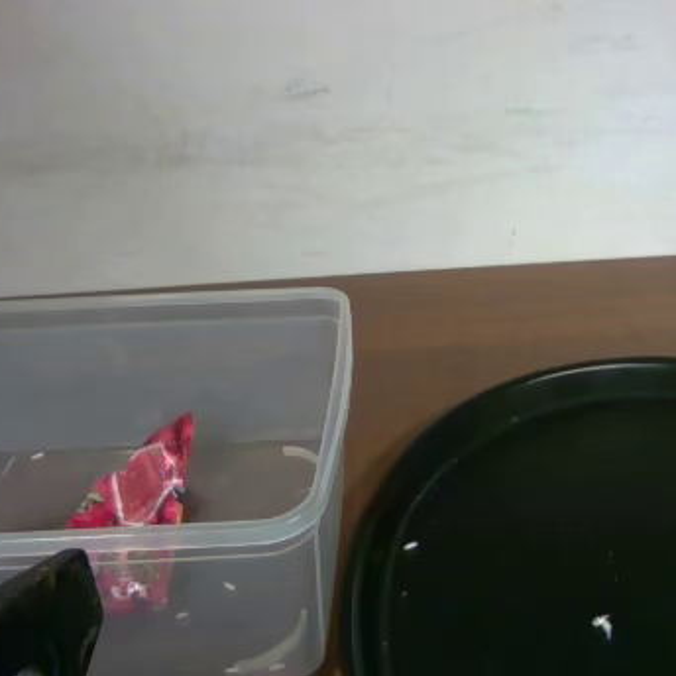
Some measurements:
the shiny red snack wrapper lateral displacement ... Left by 14.9cm.
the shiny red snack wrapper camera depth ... 34.0cm.
